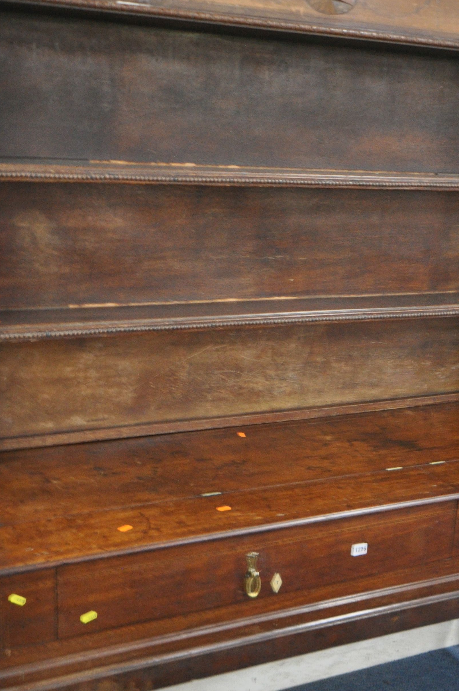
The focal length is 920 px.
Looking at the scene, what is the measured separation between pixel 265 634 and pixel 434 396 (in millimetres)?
952

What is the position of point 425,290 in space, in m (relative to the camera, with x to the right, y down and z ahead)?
(0.52, -0.15, 2.41)

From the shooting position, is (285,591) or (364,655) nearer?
(285,591)

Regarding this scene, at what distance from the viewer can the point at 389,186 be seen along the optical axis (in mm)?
2057

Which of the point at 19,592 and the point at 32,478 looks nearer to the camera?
the point at 19,592

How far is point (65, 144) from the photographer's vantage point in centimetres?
196

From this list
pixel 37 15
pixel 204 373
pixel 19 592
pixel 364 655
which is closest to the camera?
pixel 19 592

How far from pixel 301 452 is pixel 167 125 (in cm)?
79

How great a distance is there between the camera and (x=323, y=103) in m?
2.18

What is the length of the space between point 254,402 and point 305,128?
671 mm

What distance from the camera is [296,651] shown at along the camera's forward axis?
183cm

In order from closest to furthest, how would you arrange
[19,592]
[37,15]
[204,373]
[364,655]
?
[19,592] → [37,15] → [204,373] → [364,655]

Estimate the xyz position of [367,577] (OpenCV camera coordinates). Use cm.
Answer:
(29, 48, 188)

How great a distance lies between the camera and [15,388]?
204cm

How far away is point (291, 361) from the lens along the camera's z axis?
2.30 m

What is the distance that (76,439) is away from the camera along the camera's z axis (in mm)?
2094

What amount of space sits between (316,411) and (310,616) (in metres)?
0.64

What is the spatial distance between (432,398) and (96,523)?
44.1 inches

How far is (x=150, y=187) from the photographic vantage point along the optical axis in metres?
2.06

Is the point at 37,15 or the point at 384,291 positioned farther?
the point at 384,291

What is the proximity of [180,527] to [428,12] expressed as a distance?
47.8 inches

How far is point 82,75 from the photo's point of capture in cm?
194

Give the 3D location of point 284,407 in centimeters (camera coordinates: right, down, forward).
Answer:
(14, 16, 233)
